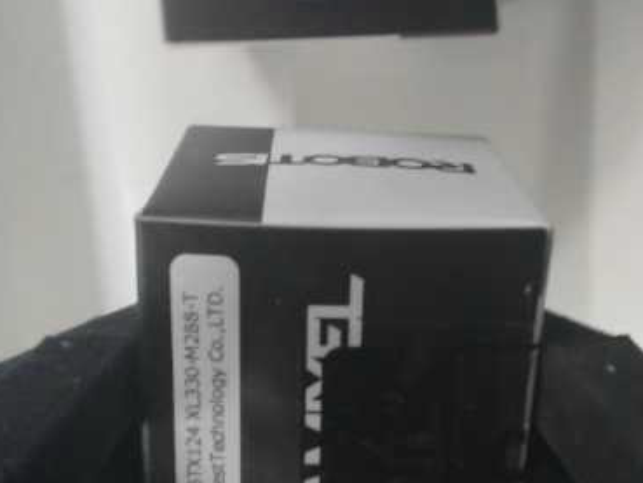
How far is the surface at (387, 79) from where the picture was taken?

Roughly 21.4 centimeters from the viewpoint.

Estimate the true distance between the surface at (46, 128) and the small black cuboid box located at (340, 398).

Roughly 11.5 centimeters.

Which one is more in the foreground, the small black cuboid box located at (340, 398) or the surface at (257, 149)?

The small black cuboid box located at (340, 398), I think.

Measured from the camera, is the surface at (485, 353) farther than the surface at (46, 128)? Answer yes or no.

no

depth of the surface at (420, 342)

Estimated at 12.4 centimeters.

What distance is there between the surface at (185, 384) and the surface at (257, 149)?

That's roughly 3.6 centimeters.

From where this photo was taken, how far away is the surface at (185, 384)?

Somewhere near 12.5 centimeters.

